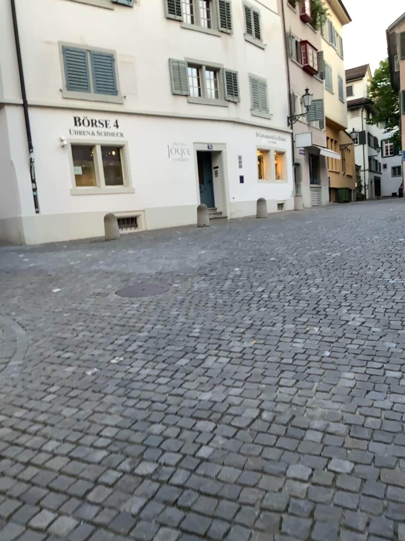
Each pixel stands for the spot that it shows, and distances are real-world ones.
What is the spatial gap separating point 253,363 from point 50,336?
2255 mm

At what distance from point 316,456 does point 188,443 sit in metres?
0.67

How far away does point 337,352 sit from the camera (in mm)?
3404

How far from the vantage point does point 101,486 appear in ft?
7.06

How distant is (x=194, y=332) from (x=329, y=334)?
1.24 meters

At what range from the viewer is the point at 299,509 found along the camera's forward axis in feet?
6.08

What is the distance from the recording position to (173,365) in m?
3.50

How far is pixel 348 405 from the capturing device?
8.64 ft

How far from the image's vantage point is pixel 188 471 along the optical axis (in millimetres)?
2191

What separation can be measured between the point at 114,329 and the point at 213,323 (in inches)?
40.0

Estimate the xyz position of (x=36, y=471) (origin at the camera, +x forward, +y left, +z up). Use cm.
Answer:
(233, 86, -107)

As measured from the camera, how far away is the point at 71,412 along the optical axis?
290 centimetres

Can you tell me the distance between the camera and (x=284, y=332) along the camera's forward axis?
3.99m

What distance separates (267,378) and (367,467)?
3.54 feet

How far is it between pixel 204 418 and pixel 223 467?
48 cm

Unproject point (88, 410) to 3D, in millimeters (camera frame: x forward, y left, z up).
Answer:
(2906, 729, -937)

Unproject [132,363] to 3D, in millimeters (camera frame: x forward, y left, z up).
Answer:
(3621, 553, -794)

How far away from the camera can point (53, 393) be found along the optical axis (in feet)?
10.5
